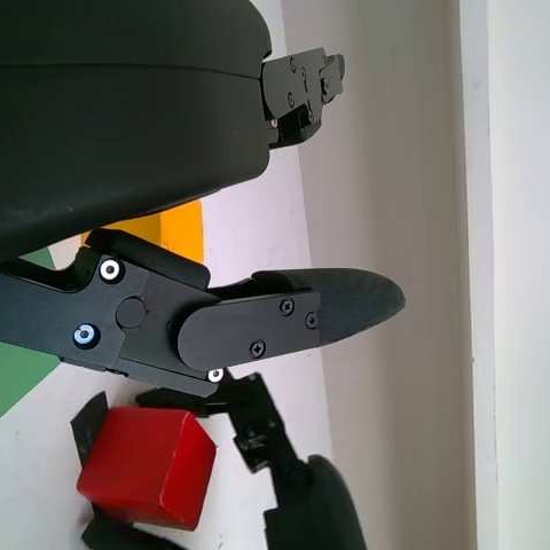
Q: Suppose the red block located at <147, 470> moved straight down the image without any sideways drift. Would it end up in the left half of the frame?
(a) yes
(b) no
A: a
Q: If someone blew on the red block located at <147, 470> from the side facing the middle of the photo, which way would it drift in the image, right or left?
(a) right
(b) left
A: b
